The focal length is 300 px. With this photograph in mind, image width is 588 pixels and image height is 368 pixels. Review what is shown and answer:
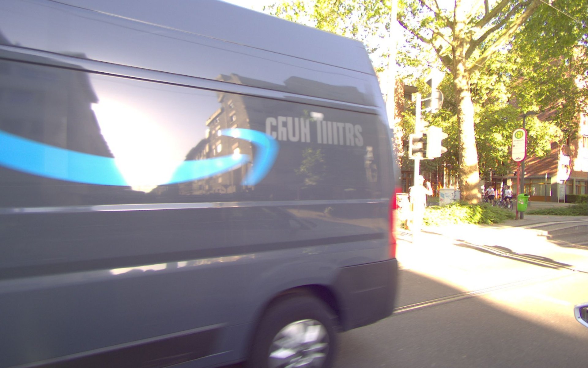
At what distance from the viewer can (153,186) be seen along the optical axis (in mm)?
1679

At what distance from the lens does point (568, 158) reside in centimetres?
4076

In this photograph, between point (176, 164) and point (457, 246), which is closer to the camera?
point (176, 164)

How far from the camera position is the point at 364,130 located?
2305 millimetres

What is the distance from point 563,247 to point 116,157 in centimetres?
1045

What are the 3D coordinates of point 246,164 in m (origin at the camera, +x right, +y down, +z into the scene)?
(-0.30, -0.13, 1.84)

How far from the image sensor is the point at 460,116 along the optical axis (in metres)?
12.7

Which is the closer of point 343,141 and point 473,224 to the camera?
point 343,141

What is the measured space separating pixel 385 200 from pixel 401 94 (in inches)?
35.9

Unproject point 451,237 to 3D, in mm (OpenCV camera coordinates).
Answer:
(4571, 1450, 8892)

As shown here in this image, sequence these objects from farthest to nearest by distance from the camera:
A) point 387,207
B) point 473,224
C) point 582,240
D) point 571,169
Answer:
point 571,169 → point 473,224 → point 582,240 → point 387,207

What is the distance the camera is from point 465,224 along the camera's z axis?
1121 centimetres

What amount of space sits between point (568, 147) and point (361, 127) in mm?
52938

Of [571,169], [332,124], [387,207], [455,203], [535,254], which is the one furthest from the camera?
[571,169]

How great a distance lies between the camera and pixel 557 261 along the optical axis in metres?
6.42

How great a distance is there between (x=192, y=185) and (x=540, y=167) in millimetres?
50665

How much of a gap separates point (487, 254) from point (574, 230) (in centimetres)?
653

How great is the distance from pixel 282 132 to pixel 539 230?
11469mm

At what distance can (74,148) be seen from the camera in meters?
1.48

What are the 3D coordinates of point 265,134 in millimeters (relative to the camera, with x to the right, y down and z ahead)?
(-199, -314, 1916)

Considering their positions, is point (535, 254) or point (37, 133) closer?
point (37, 133)

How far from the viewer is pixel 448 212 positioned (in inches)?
478

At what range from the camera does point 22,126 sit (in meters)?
1.39
